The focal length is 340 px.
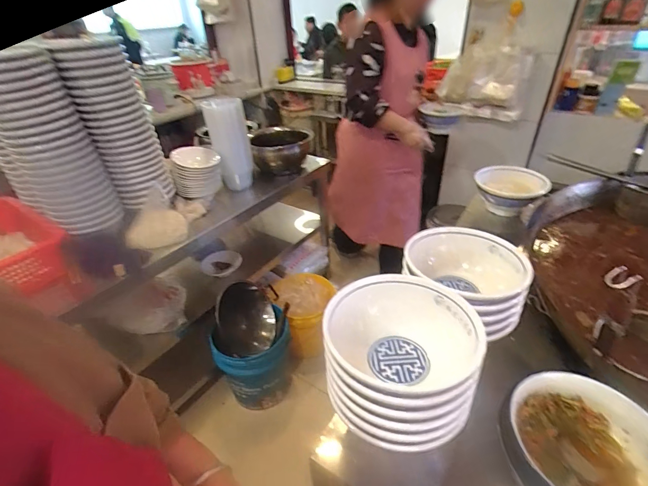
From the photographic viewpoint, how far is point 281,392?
1.46 m

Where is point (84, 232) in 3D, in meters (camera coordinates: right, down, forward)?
(-0.737, -0.033, 1.057)

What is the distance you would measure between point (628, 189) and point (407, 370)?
37.50 inches

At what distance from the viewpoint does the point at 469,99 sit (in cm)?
172.9

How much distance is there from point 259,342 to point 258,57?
161.2cm

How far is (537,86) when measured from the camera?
1.69m

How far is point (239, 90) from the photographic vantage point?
260.2 centimetres

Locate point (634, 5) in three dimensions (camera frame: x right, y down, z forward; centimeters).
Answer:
(149.8, -114.8, 165.8)

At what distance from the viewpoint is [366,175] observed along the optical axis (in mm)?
1729

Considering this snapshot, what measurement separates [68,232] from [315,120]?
75.54 inches

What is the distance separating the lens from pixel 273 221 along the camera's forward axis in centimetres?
173.5

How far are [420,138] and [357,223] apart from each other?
71.9 cm

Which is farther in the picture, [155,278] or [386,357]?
[155,278]

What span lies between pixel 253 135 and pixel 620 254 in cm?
138.5

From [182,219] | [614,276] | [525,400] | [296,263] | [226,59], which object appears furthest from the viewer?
[226,59]

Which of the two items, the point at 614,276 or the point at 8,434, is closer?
the point at 8,434

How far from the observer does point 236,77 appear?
235.8 cm

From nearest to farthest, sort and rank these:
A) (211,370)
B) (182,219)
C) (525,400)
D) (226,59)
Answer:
(525,400) → (182,219) → (211,370) → (226,59)

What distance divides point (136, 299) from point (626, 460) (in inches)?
49.66

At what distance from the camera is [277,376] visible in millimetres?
1354

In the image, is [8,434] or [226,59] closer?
[8,434]

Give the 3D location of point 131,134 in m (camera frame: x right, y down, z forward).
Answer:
(-0.583, -0.330, 1.041)

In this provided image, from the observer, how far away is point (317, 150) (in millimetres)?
1856
